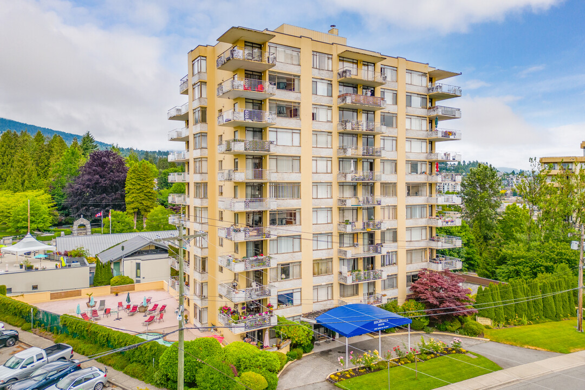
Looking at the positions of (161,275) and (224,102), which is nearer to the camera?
(224,102)

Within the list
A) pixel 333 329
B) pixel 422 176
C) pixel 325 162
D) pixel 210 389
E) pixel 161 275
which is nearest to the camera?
pixel 210 389

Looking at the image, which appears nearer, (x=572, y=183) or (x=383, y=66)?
(x=383, y=66)

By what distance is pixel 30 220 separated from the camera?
77312mm

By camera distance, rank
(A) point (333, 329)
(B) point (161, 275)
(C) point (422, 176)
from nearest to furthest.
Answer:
(A) point (333, 329) → (C) point (422, 176) → (B) point (161, 275)

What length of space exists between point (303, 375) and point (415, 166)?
83.2ft

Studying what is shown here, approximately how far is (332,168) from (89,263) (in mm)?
36386

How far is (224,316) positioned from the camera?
2948 cm

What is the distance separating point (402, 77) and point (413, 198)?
13.0 meters

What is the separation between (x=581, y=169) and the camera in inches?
2067

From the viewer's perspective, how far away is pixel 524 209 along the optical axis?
55.2 m

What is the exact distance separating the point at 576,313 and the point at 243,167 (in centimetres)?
3897

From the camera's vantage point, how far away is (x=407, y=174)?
40906mm

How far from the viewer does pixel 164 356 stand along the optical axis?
22.8 m

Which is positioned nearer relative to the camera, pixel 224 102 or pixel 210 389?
pixel 210 389

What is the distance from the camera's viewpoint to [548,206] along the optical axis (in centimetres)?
5247

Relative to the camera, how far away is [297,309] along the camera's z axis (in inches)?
1303

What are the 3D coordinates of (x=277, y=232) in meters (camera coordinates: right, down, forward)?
(-1.33, 3.24, 32.50)

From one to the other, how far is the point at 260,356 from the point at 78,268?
31684 mm

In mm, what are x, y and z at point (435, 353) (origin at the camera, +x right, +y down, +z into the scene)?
(11389, 12642, 30156)

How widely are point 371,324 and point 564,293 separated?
2595 cm

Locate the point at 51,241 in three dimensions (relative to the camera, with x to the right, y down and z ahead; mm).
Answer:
(-39578, 7702, 62125)

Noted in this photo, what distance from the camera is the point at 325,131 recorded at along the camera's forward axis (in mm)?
35312
